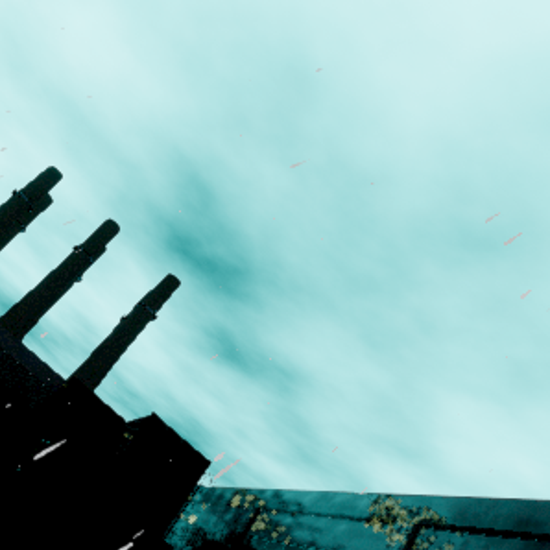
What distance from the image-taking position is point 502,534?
16.4m

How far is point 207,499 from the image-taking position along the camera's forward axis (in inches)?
1329

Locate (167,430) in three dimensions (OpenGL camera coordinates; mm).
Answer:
(-3536, -5018, -18940)

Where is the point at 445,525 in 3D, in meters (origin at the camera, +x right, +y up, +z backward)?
(4.97, -7.40, -18.07)

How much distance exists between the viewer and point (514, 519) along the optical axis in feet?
53.5

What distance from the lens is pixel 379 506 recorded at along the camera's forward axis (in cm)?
2116

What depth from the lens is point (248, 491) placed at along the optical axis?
30306 millimetres

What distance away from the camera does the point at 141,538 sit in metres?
20.4

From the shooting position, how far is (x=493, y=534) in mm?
16728

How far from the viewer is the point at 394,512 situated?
20.3 meters

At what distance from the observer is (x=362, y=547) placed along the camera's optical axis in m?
20.6
